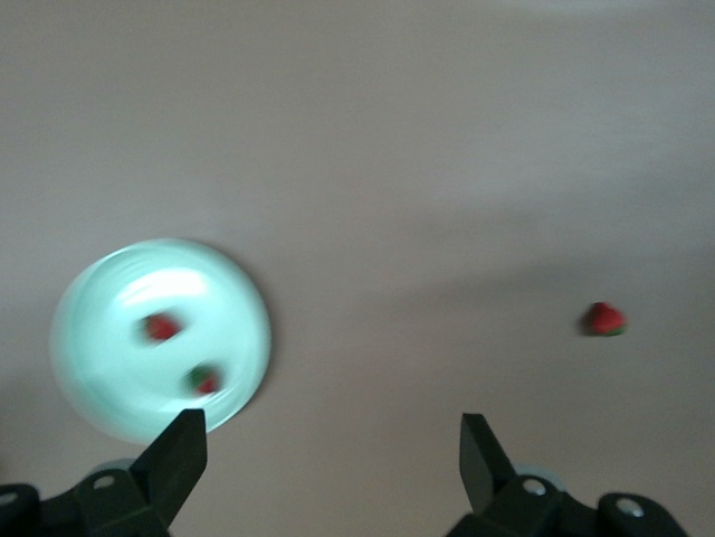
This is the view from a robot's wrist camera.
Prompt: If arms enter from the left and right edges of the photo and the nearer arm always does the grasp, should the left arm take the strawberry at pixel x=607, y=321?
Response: no

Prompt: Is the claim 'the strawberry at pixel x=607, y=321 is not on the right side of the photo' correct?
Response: no

